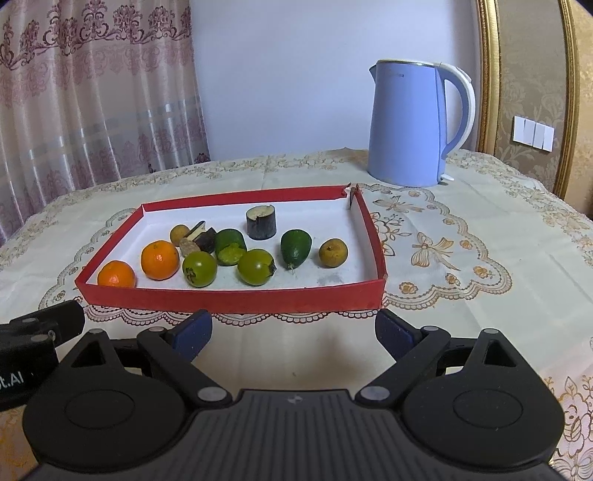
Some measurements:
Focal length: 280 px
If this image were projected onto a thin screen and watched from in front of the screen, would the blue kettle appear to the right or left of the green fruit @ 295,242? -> right
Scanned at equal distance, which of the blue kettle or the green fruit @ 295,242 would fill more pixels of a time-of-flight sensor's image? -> the blue kettle
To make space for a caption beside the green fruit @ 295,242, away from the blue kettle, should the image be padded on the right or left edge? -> left
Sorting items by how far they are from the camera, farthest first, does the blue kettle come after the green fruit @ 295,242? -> no
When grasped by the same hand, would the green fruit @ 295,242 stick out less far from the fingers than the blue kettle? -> yes
